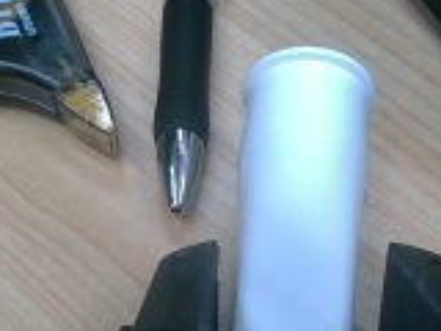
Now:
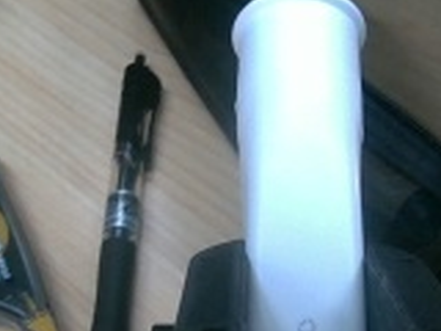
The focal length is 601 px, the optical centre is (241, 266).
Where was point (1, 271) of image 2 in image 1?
[23, 25]
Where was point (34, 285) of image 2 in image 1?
[70, 46]
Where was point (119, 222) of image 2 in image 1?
out of view
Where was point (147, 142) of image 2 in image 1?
out of view
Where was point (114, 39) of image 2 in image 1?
out of view
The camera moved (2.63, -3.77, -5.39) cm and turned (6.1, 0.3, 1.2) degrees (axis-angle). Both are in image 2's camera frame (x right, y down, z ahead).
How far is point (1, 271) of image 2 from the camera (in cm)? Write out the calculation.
In image 1: (23, 25)
Lens distortion: small
Corrected for the turn = (23, 25) rotated by (-6.1, -0.3, -1.2) degrees = (23, 101)
Shift in y = 101 - 271 = -170 px
Pixels from centre = 101 - 266 = -165 px
Depth = (focal length * move down - pixels from centre * move ahead) / shift = (601 * (-3.77) - (-165) * (-5.39)) / (-170) = (-2265.77 - 889.35) / (-170) = -3155.12 / (-170) = 18.6 cm
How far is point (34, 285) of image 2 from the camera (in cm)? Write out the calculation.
In image 1: (70, 46)
Lens distortion: small
Corrected for the turn = (70, 46) rotated by (-6.1, -0.3, -1.2) degrees = (68, 119)
Shift in y = 119 - 285 = -166 px
Pixels from centre = 119 - 266 = -147 px
Depth = (focal length * move down - pixels from centre * move ahead) / shift = (601 * (-3.77) - (-147) * (-5.39)) / (-166) = (-2265.77 - 792.33) / (-166) = -3058.1 / (-166) = 18.4 cm
